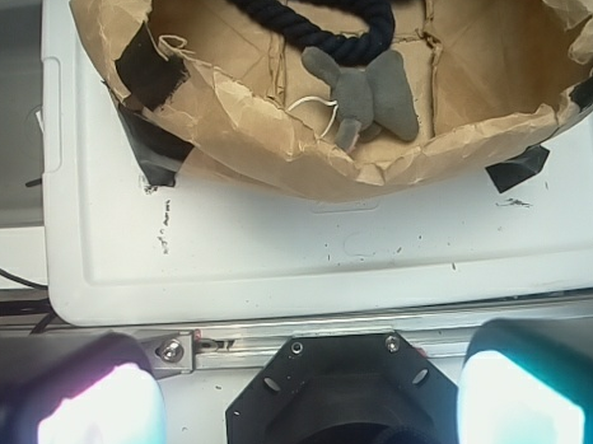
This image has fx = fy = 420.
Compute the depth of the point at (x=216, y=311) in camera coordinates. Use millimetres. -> 279 millimetres.
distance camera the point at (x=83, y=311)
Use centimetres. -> 28.2 centimetres.
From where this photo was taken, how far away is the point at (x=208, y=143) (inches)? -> 6.8 inches.
